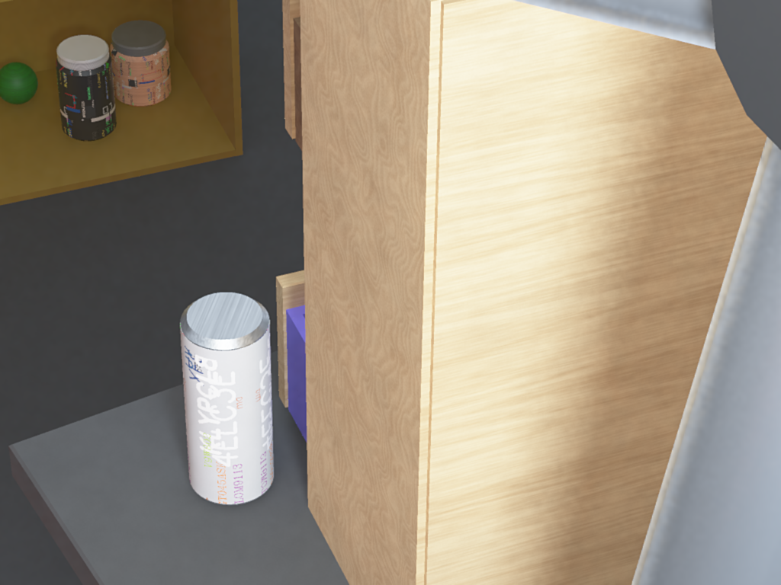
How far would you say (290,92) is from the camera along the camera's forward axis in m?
1.29

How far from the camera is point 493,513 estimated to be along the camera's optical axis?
1.21 metres

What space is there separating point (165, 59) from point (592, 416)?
189.9 cm

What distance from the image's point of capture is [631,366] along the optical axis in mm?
1185

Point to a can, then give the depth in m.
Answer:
(228, 397), 1.352 m

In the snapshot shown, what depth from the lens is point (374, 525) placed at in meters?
1.28

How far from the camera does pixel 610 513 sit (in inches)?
49.16

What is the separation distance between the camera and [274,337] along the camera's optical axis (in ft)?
8.79

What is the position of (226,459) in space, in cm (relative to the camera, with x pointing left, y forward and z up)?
(10.0, 138.3, -10.2)

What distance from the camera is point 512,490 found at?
120.7 centimetres

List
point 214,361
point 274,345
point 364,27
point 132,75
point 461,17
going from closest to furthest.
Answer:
point 461,17, point 364,27, point 214,361, point 274,345, point 132,75

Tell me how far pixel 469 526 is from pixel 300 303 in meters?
0.26

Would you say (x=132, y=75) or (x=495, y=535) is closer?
(x=495, y=535)

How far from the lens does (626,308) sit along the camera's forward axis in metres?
1.16

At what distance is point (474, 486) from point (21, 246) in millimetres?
1704

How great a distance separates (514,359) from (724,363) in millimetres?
321

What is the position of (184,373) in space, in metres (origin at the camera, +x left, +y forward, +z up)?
(0.124, 1.363, -0.049)

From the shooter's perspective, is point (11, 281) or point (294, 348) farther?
point (11, 281)
